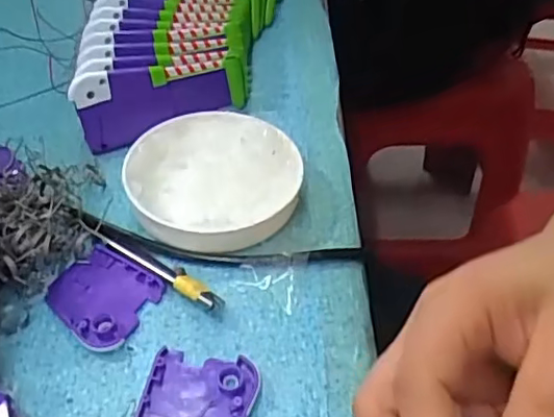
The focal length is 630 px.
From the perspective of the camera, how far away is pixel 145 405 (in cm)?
29.8

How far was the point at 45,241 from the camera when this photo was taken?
0.335 metres

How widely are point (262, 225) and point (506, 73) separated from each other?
0.647 metres

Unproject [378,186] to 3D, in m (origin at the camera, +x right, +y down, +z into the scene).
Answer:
(0.218, -0.049, 1.414)

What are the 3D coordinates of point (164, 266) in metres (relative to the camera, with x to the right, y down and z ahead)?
(-0.065, 0.033, 0.354)

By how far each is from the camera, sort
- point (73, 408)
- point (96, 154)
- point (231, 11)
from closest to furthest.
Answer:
point (73, 408) < point (96, 154) < point (231, 11)

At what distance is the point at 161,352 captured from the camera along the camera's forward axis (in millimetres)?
316

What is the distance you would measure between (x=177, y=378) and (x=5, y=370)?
0.090 metres

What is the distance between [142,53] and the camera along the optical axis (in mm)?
431

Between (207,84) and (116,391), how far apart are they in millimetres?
224

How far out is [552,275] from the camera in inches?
9.49

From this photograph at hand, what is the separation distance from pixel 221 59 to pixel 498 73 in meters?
0.563

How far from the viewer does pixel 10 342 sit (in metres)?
0.323

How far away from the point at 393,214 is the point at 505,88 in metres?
0.539

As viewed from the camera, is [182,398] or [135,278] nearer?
[182,398]

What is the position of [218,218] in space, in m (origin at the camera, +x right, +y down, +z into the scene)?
(-0.033, 0.006, 0.350)

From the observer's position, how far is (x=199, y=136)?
407 millimetres

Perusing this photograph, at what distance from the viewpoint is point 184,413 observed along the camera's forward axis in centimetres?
29.9

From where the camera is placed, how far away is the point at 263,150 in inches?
15.31

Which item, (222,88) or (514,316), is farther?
(222,88)

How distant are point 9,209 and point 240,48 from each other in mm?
200

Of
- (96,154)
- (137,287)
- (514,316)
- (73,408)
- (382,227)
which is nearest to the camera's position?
(514,316)

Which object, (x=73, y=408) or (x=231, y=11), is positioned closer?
(x=73, y=408)
